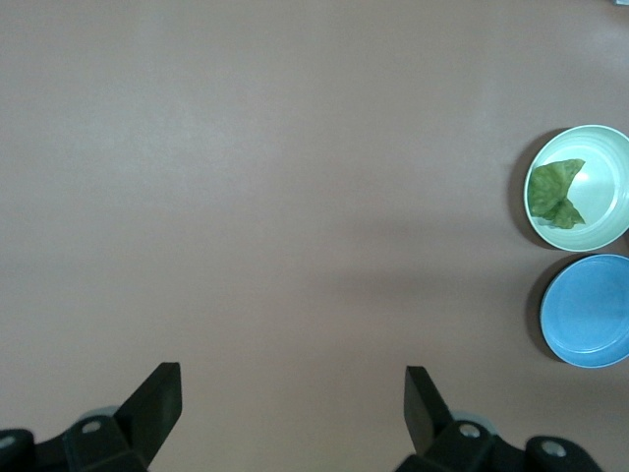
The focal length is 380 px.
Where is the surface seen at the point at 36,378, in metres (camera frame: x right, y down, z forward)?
(-0.461, 0.226, 0.620)

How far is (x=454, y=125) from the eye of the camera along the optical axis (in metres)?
0.595

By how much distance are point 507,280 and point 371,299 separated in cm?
23.4

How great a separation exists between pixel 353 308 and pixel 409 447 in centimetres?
28.3

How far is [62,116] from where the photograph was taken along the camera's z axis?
0.561 metres

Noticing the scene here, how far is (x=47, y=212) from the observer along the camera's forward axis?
58.0 cm

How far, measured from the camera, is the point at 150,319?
2.018ft

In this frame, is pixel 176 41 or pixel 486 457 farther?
pixel 176 41

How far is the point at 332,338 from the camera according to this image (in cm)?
63.7

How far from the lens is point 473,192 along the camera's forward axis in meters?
0.612

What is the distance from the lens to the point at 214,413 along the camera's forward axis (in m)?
0.646

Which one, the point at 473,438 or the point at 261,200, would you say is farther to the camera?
the point at 261,200

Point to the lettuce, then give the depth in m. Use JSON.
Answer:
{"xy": [553, 192], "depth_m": 0.589}

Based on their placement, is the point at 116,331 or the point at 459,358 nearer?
the point at 116,331

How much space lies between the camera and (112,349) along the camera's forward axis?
61.9cm

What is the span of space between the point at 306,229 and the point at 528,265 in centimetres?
37.8

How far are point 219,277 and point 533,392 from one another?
0.584 meters

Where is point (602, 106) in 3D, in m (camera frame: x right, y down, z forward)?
(0.456, -0.213, 0.603)
